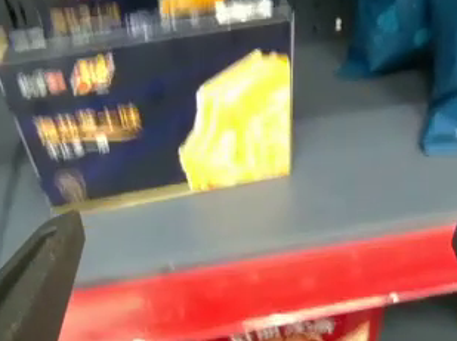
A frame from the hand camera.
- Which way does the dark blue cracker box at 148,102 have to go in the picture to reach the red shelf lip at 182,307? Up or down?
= down
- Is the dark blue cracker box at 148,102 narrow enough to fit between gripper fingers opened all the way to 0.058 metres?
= no
